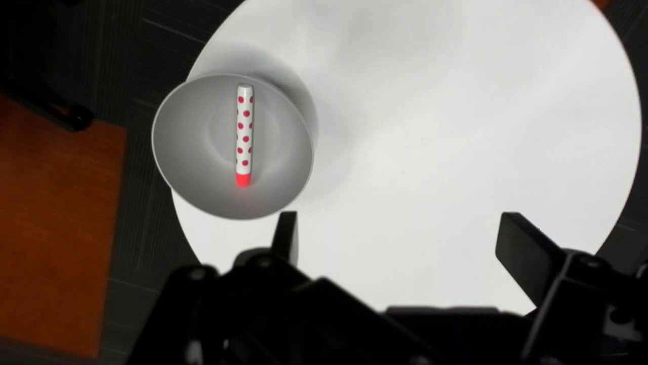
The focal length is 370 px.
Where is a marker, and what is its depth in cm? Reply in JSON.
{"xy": [243, 134], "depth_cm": 42.5}
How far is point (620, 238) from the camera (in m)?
1.407
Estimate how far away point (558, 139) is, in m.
0.455
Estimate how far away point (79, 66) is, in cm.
113.9
